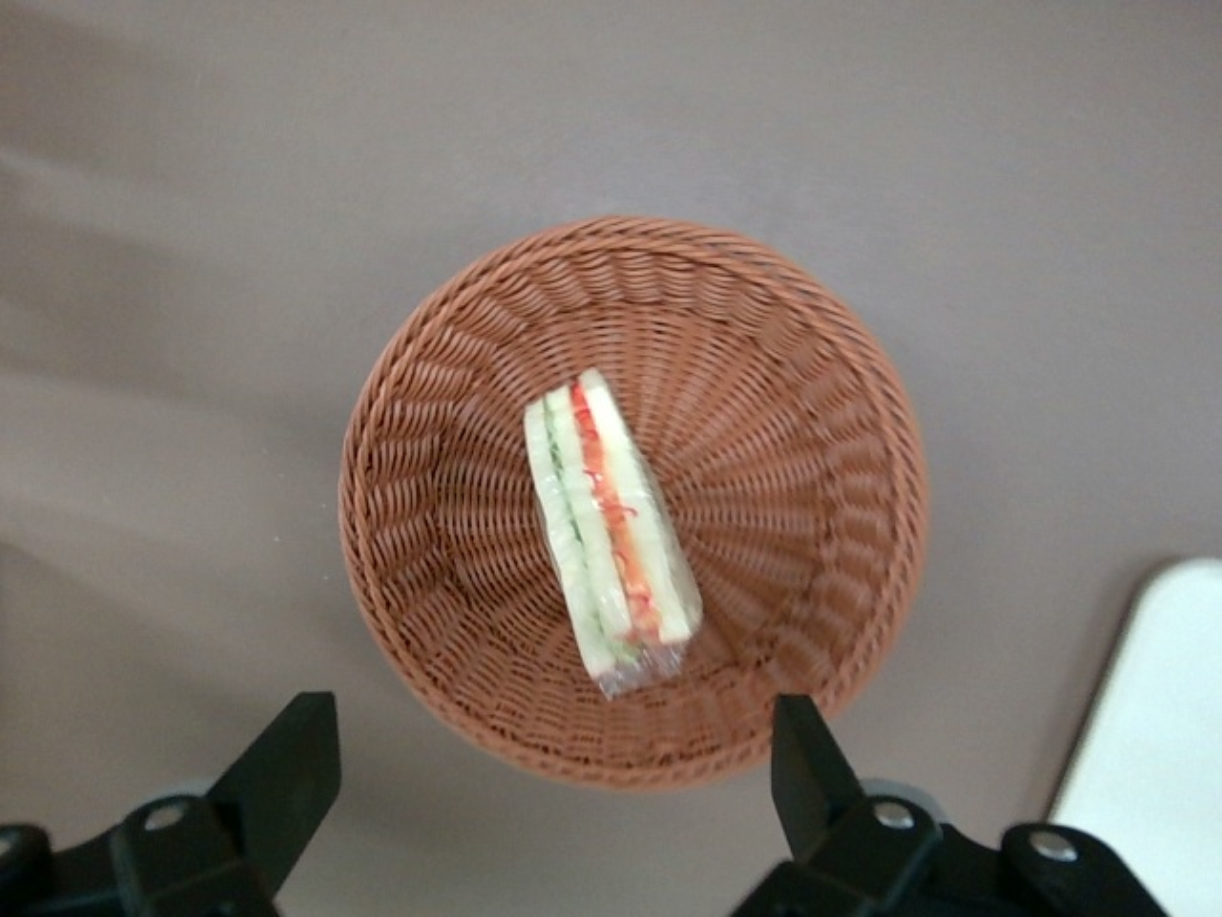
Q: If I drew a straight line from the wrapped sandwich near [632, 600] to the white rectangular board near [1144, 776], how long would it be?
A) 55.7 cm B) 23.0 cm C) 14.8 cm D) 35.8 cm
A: D
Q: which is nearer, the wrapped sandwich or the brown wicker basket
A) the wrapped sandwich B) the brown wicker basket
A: A
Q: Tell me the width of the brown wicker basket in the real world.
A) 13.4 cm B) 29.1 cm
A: B
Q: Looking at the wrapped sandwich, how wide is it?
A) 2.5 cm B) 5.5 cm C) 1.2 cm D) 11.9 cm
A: B
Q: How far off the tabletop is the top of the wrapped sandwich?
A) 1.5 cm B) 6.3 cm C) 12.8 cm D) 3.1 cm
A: C
